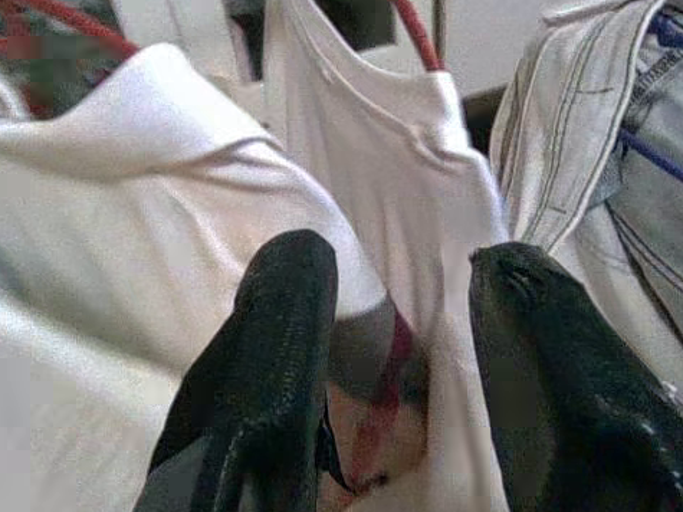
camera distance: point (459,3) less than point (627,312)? no
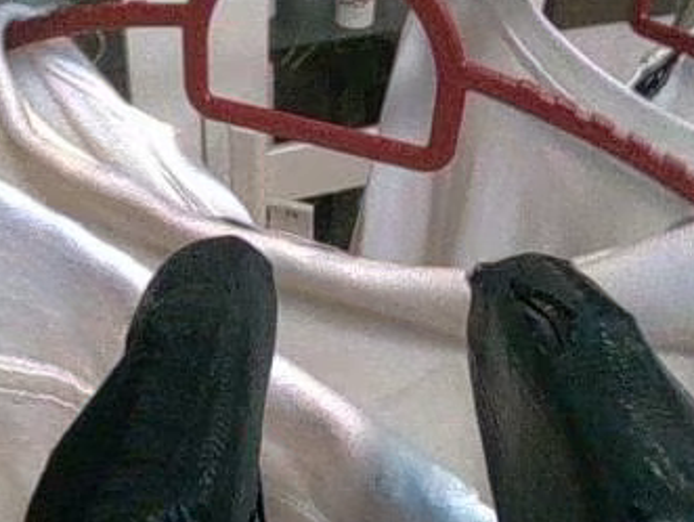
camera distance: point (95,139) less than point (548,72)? yes
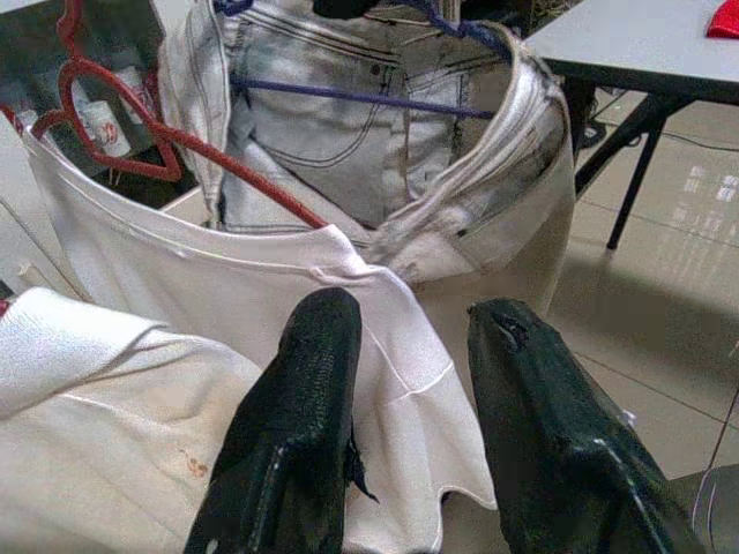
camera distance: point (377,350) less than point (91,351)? no
